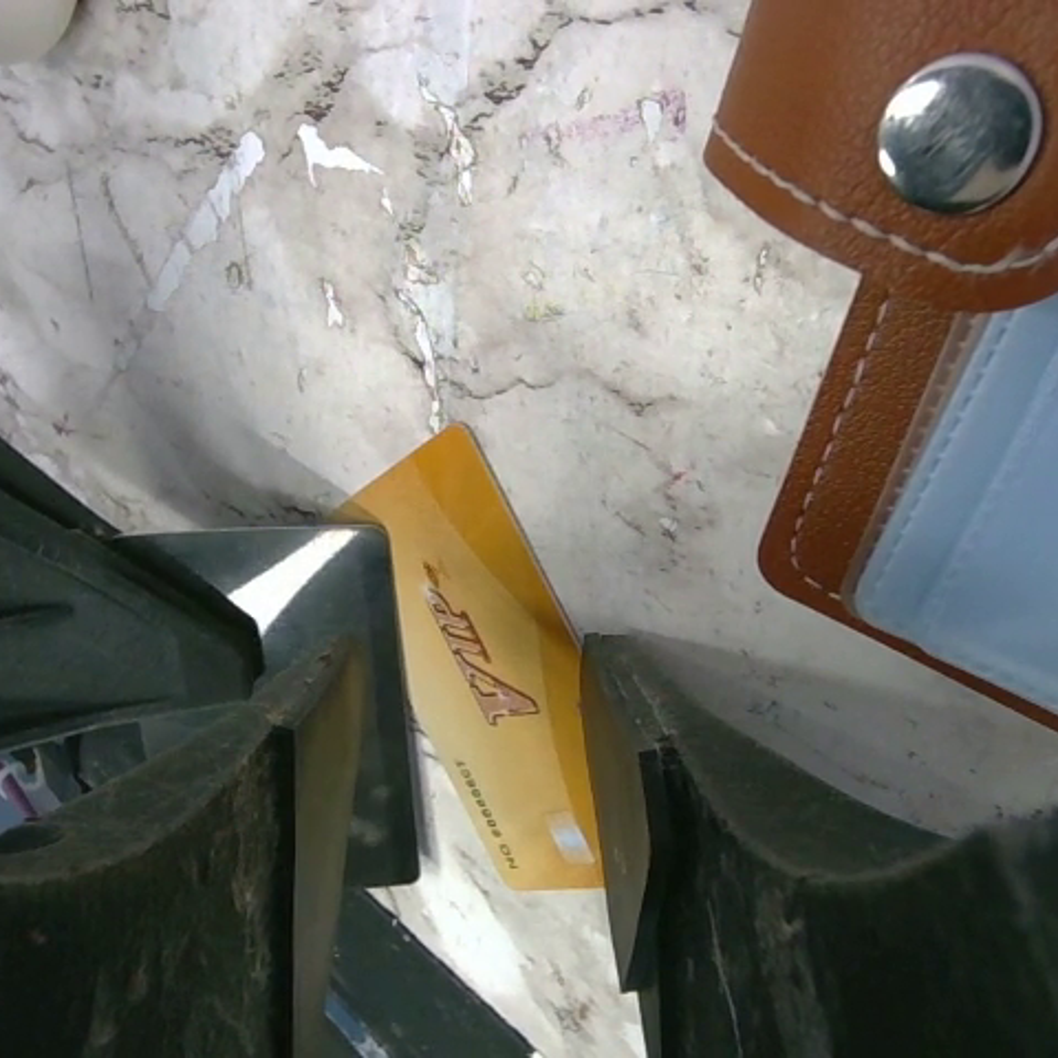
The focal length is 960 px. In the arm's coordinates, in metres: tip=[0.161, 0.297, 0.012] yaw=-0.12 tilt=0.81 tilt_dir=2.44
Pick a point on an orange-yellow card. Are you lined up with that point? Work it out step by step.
Orange-yellow card: at (492, 649)
Spot straight below the gripper: (544, 611)
Gap right in the picture ≈ -0.012 m
Gap up in the picture ≈ -0.012 m
Picture right, in the arm's axes = (cos(yaw), sin(yaw)) = (cos(-0.12), sin(-0.12)) = (0.993, -0.120)
Picture up, in the arm's axes = (-sin(yaw), cos(yaw)) = (0.120, 0.993)
Move = gap right * picture right + gap up * picture up = -0.012 * (0.993, -0.120) + (-0.012) * (0.120, 0.993) = (-0.013, -0.010) m
New position = tip + move = (0.161, 0.297) + (-0.013, -0.010) = (0.148, 0.287) m
Length of the move = sqrt((-0.013)^2 + (-0.010)^2) = 0.016 m
Lined up (within 0.02 m)? 0.016 < 0.02, so yes
